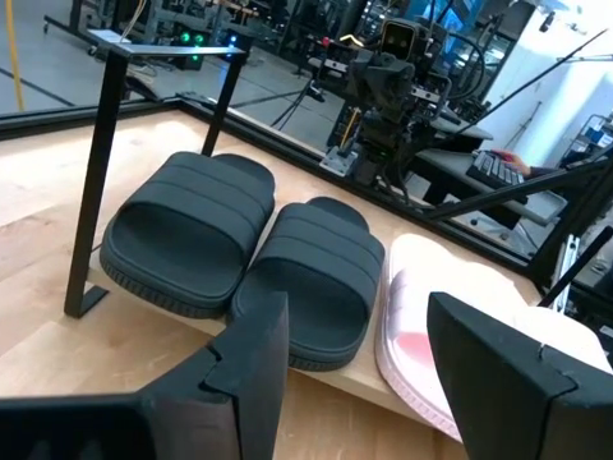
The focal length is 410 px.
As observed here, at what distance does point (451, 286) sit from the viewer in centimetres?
35.2

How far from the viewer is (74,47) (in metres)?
3.58

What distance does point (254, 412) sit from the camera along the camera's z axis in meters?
0.07

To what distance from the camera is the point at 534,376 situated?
62mm

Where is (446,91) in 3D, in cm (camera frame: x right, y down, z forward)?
(19.1, -18.9, 55.6)

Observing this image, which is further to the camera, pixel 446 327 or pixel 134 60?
pixel 134 60

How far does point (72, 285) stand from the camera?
0.912 ft

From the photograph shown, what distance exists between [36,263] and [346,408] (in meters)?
0.26

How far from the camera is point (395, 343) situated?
283mm

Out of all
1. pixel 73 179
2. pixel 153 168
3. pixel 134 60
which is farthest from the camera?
pixel 153 168

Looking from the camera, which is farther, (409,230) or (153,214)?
(409,230)

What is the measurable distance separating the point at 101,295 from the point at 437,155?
101.4cm

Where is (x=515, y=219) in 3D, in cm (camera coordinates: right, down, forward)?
(50.9, -2.7, 98.5)

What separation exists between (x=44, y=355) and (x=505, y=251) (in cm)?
76.0

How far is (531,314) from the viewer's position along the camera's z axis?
0.33 metres

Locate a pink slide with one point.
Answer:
(422, 345)

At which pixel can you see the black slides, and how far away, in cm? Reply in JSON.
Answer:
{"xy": [240, 249], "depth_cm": 28.3}

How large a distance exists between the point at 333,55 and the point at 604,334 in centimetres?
71.6

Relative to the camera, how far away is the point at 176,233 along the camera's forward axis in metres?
0.28
